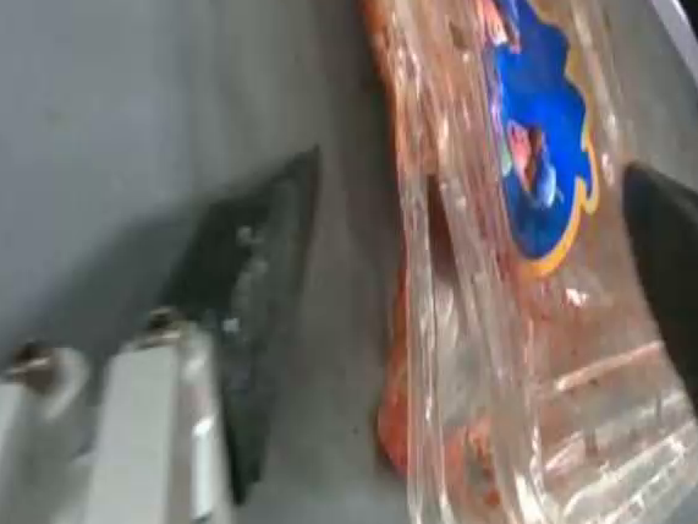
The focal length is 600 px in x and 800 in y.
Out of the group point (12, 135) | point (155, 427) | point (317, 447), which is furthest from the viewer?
point (317, 447)

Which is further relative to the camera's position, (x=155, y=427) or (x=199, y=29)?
(x=199, y=29)

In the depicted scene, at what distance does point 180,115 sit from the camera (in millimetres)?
124

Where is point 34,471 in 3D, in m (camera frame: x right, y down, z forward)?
(-0.035, 0.018, 0.073)

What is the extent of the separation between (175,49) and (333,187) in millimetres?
41

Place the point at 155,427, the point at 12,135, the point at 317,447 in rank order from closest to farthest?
the point at 155,427 → the point at 12,135 → the point at 317,447

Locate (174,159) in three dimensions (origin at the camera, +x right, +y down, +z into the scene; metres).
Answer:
(-0.034, -0.015, 0.121)

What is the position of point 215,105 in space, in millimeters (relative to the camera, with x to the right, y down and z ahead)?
(-28, -25, 130)

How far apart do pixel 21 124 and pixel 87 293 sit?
0.079 ft

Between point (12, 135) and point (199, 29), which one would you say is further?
point (199, 29)

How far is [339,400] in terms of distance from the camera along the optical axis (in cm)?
13.3

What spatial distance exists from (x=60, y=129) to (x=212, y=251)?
38 mm

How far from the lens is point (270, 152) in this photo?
136mm

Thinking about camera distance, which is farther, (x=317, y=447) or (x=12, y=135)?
(x=317, y=447)

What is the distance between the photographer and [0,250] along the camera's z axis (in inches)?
3.95

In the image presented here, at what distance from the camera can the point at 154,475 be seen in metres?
0.065

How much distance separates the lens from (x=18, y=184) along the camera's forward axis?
10.4 cm

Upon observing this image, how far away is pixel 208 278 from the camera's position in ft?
0.291

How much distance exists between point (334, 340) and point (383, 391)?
0.59 inches

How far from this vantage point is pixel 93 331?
105 mm

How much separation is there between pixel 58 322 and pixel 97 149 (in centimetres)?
2.5

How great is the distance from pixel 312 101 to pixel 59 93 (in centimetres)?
5.6

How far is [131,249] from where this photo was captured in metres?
0.112
